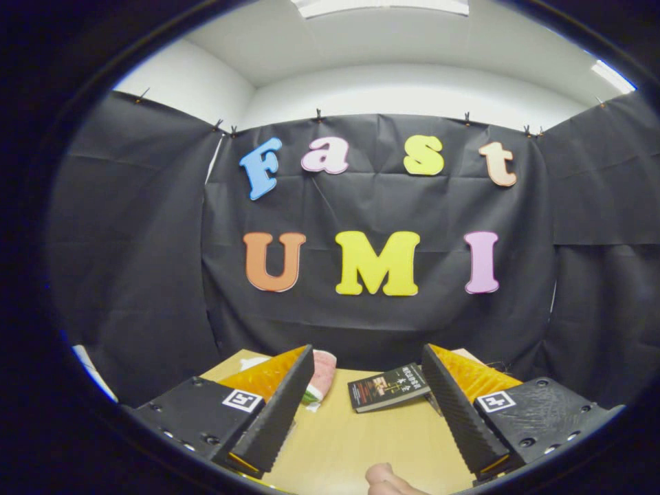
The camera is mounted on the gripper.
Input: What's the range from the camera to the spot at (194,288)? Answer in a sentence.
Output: The camera is separated from the spot at (194,288) by 105.4 cm.
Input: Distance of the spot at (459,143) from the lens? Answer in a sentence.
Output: Seen from the camera, the spot at (459,143) lies at a depth of 88.8 cm.
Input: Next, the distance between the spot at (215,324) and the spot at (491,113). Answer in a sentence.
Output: distance from the spot at (215,324) to the spot at (491,113) is roughly 222.5 cm
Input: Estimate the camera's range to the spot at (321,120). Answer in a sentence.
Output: Measured from the camera, the spot at (321,120) is 108.5 cm away.
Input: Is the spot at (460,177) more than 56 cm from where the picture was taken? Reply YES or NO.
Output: YES
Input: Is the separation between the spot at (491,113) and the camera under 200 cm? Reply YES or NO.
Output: YES
